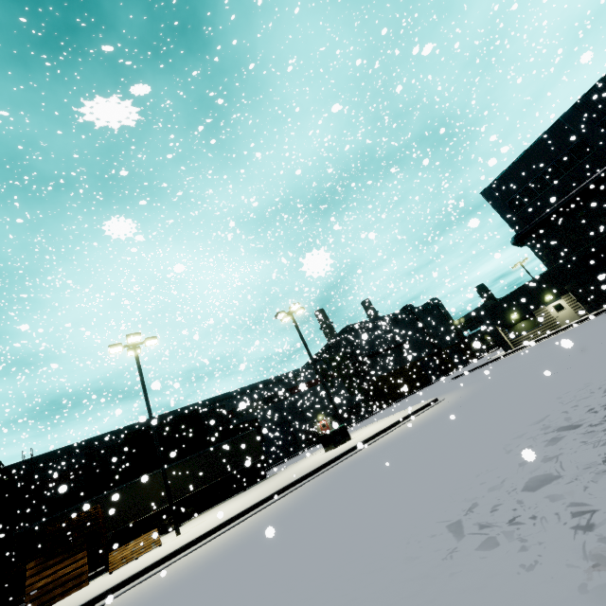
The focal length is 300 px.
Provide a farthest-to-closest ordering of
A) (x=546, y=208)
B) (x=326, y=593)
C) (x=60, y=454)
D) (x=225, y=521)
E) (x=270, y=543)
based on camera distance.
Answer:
(x=60, y=454)
(x=546, y=208)
(x=225, y=521)
(x=270, y=543)
(x=326, y=593)

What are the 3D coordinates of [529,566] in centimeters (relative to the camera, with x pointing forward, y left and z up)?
(237, -177, -206)

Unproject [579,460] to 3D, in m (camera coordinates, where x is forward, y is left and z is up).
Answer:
(3.58, -3.26, -1.86)

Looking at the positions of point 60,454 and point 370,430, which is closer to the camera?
point 370,430

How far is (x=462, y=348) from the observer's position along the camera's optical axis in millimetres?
69750

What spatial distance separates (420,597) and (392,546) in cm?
122

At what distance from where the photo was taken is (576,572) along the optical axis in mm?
2115

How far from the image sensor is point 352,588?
10.7 feet

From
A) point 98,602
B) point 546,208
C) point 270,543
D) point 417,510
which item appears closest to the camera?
point 417,510

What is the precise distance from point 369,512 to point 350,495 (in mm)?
1967

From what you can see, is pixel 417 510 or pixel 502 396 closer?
pixel 417 510

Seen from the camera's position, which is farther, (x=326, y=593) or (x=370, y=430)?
(x=370, y=430)

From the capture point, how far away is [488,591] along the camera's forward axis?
234cm

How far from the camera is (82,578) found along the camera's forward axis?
1212 centimetres

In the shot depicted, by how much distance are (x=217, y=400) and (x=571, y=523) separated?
41903mm

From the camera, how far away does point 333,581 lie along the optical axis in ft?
11.8

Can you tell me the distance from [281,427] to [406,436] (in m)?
34.1

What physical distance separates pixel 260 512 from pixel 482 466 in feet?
29.0

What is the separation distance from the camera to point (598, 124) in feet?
79.0

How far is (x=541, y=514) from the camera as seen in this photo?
115 inches

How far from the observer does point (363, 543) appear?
423 cm

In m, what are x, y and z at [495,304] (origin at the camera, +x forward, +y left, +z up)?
(32.22, -20.49, -0.15)

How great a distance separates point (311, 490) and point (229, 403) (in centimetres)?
3338
